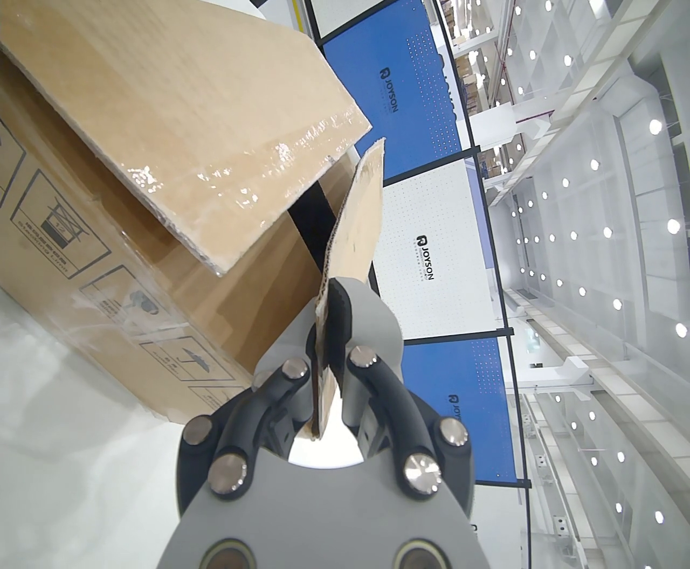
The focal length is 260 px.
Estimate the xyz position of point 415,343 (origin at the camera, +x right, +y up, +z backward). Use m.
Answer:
(0.737, -0.597, -2.450)

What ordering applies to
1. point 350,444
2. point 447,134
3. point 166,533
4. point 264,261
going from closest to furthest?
1. point 264,261
2. point 166,533
3. point 350,444
4. point 447,134

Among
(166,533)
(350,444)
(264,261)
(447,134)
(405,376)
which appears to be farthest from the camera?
(405,376)

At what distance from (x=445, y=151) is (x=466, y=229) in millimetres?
667

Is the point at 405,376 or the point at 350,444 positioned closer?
the point at 350,444

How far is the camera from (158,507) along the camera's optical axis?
215 mm

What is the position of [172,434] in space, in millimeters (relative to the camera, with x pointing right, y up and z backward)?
(-154, -144, -239)

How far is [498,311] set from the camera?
2116mm

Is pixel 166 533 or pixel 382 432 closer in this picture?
pixel 382 432

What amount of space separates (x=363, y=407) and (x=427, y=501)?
2.8cm

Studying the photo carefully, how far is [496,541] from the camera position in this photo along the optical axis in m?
2.26

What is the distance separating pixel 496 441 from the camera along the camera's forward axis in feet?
7.26

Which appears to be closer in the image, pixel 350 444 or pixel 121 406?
pixel 121 406

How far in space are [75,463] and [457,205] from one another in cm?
245.3

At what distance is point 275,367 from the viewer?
85mm

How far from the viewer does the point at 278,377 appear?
78mm

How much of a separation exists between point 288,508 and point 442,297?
2452mm

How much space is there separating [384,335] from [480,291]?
7.855 ft

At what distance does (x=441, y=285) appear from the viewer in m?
2.30

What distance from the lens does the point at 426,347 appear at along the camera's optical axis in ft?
7.91

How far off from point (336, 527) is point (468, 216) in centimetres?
243.4

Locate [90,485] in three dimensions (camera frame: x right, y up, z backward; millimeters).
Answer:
(-184, -153, -178)

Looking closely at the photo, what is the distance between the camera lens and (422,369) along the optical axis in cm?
244.7
